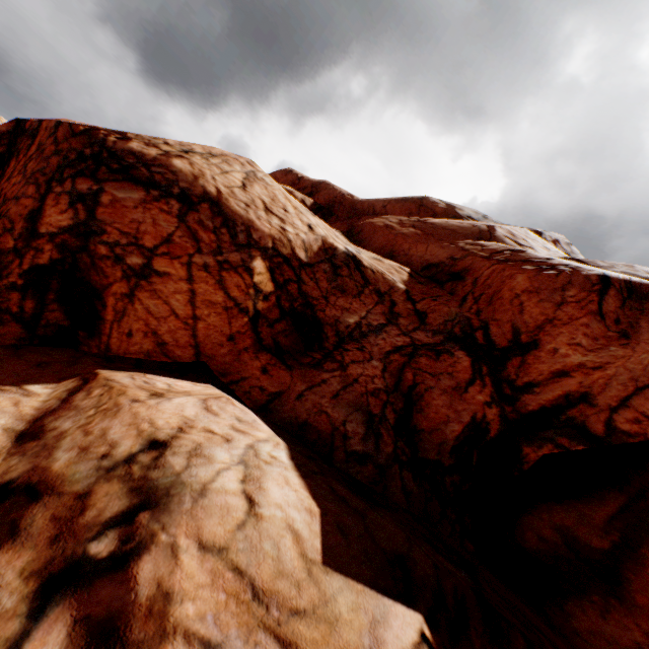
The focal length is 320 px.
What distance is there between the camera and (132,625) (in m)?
2.84

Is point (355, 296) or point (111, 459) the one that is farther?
point (355, 296)

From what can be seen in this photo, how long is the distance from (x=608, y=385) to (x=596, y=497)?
3078 millimetres

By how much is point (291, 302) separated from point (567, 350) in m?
7.05

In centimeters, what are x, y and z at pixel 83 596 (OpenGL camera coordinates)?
(-219, -248, -296)

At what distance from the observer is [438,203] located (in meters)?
19.8

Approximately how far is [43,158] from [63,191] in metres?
1.16

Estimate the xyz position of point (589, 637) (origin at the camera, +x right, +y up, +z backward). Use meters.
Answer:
(6.39, -7.54, -7.82)

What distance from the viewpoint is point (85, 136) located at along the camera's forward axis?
26.1 feet

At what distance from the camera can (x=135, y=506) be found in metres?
3.69

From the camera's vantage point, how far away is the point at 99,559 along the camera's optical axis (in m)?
3.22

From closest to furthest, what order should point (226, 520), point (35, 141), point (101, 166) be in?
1. point (226, 520)
2. point (101, 166)
3. point (35, 141)

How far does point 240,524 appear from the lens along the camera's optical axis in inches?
152

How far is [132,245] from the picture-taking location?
7395 mm

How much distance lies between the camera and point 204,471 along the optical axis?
13.9 ft

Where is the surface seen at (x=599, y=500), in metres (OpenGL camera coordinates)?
(7.07, -4.52, -8.34)

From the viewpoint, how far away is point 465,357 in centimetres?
923

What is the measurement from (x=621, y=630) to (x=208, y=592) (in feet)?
33.4

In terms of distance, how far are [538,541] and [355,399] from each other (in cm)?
639

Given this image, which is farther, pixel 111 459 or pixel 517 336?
pixel 517 336

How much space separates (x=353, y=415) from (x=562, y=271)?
22.7ft

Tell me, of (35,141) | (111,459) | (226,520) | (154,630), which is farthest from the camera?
(35,141)

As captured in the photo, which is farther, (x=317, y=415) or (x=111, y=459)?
(x=317, y=415)
